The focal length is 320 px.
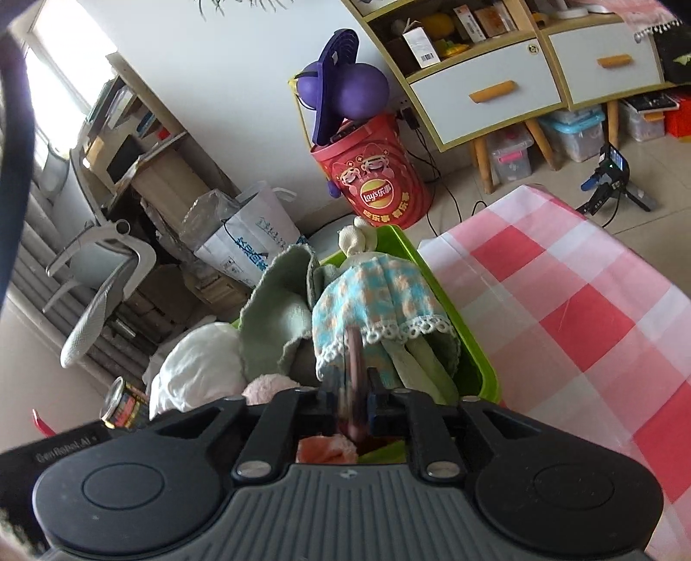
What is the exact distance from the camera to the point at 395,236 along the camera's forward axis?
276 mm

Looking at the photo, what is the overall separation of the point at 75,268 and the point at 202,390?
4.561ft

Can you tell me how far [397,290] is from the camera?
18.3cm

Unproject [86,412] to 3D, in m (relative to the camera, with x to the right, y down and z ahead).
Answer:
(-1.343, 0.578, 1.171)

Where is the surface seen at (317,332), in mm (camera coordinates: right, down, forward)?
(-18, 19, 189)

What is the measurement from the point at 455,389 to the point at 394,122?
0.90 metres

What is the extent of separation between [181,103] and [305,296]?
119.2cm

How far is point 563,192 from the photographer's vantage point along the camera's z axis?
0.67m

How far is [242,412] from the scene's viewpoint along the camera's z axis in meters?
0.08

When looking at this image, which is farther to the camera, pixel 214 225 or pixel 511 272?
pixel 214 225

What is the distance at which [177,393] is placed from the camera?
0.579 ft

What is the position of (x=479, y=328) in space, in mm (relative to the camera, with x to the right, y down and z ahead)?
(102, 22, 236)

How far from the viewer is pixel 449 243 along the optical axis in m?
0.32

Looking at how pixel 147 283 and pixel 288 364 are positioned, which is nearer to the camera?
pixel 288 364

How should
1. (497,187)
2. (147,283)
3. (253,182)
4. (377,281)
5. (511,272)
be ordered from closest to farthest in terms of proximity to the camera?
(377,281) → (511,272) → (497,187) → (253,182) → (147,283)

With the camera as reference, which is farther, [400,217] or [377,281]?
[400,217]

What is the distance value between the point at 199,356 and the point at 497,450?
0.609 feet

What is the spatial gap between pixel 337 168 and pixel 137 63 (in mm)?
969

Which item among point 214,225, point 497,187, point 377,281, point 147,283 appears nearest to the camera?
point 377,281

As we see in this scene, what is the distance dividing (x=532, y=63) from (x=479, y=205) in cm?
43.4

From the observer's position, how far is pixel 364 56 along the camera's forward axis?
0.76 m

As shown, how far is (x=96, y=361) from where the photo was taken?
3.857 ft

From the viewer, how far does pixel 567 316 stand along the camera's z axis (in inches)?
7.60
